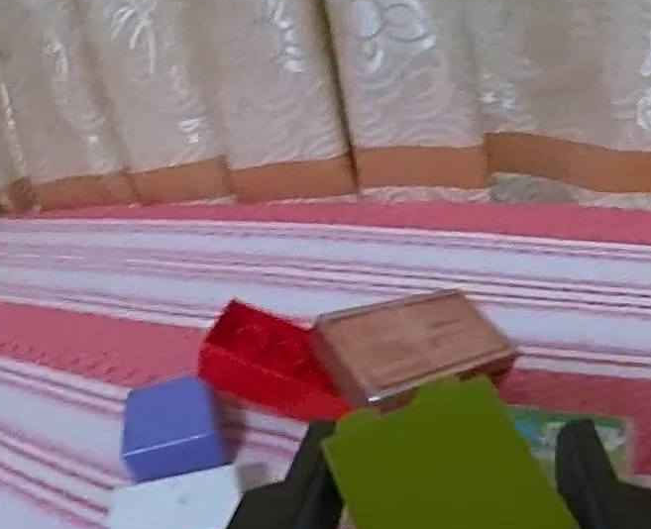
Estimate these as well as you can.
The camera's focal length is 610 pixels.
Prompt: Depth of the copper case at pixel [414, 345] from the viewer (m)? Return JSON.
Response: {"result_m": 0.222}

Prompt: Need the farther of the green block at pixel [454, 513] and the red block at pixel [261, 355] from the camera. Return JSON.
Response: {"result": "red block"}

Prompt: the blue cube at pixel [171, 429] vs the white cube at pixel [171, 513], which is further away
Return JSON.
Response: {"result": "blue cube"}

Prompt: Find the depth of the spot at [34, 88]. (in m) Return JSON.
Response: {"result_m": 0.461}

